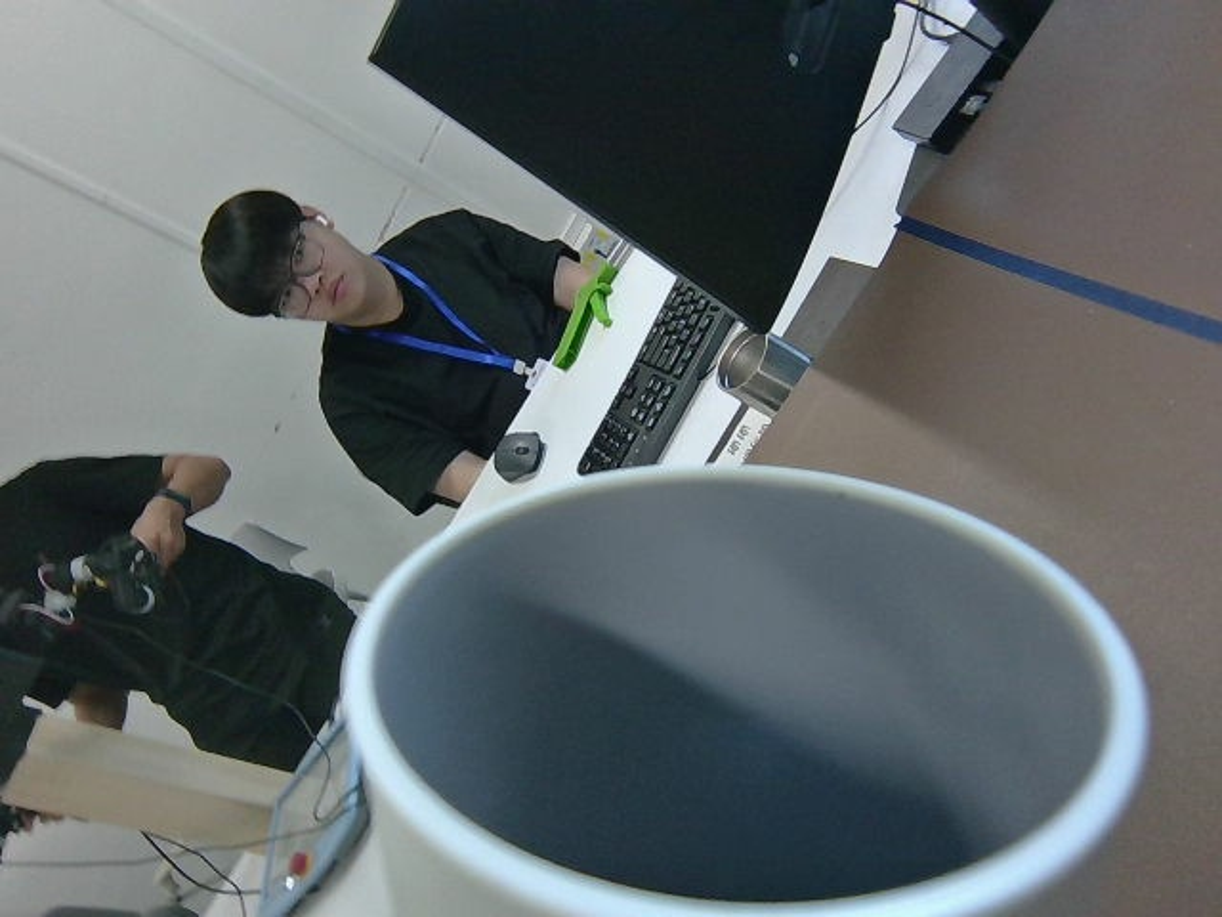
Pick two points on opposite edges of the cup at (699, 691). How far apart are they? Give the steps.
True span ~ 9.0 cm
Edge pixels: (344, 691), (1142, 691)
Apparent span = 1142 - 344 = 798 px
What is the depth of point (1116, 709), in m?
0.10
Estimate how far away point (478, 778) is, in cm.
13.1
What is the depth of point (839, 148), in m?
0.65
